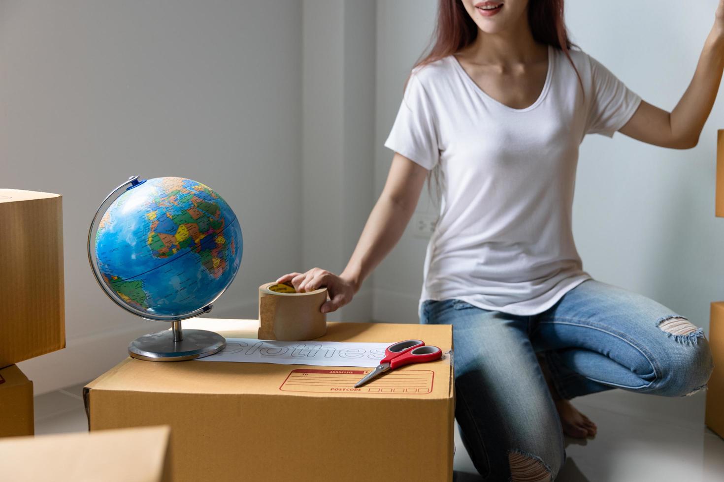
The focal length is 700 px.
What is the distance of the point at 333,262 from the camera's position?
103 inches

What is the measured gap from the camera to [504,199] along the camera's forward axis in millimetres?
1511

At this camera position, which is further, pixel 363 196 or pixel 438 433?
pixel 363 196

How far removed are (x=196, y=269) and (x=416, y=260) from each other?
1.64 m

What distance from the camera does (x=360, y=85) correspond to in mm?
2559

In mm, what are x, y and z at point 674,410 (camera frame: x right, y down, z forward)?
(833, 454, 1865)

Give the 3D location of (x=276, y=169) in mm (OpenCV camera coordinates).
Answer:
(-311, -259, 2541)

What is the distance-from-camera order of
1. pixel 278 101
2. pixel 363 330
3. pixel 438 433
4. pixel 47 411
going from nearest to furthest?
pixel 438 433
pixel 363 330
pixel 47 411
pixel 278 101

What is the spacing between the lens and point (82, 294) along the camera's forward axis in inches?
78.4

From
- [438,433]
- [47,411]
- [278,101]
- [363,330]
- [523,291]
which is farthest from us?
[278,101]

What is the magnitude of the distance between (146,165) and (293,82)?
71 centimetres

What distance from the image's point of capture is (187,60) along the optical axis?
220 centimetres

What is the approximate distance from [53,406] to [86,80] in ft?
2.87

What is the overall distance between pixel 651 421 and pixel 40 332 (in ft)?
4.77

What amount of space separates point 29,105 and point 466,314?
1.24 m

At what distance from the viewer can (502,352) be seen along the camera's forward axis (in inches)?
53.1

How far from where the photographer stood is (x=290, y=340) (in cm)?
115

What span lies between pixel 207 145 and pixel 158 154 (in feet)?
0.64

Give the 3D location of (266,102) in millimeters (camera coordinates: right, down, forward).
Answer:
(-339, -492, 2471)

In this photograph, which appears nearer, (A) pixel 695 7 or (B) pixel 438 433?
(B) pixel 438 433

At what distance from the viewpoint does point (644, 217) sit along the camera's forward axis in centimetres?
199

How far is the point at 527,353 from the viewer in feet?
4.51

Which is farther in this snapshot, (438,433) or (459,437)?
(459,437)
